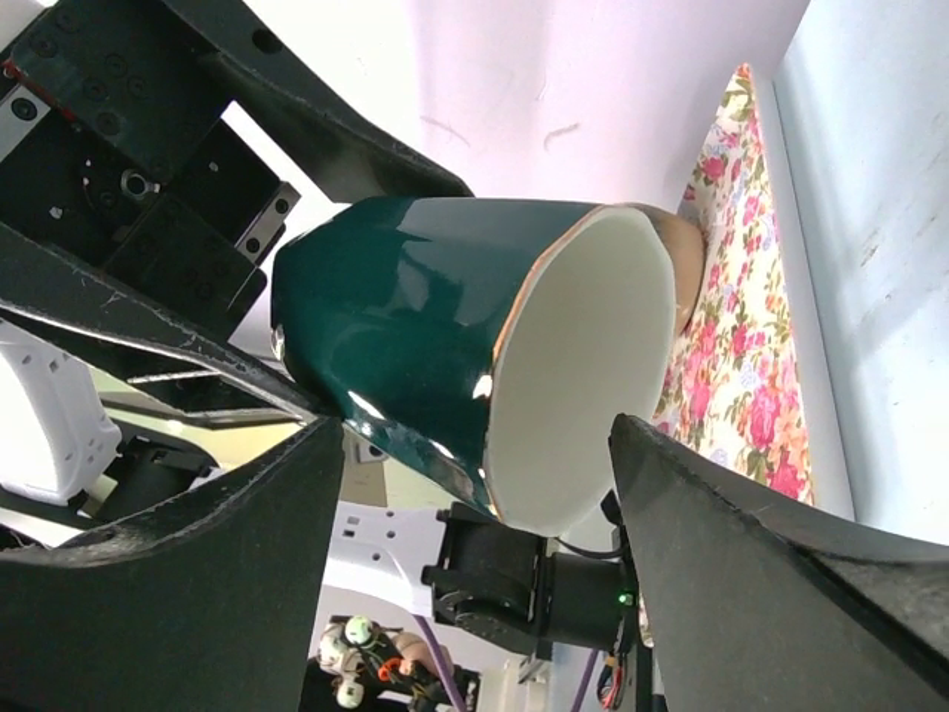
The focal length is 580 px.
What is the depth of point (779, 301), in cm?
26.7
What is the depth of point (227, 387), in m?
0.196
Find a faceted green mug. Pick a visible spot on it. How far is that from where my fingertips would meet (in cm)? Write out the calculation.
Where the fingertips would meet: at (476, 425), depth ≈ 14.9 cm
Faceted green mug: at (479, 334), depth ≈ 11.1 cm
Forward = object depth - fingertip depth = 11.1 - 14.9 = -3.8 cm
Right of the fingertips ≈ 0.1 cm
Down from the fingertips ≈ -2.2 cm
Total distance = sqrt(forward^2 + right^2 + down^2) = sqrt((-3.8)^2 + 0.1^2 + (-2.2)^2) = 4.4 cm
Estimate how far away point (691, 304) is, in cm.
39.2
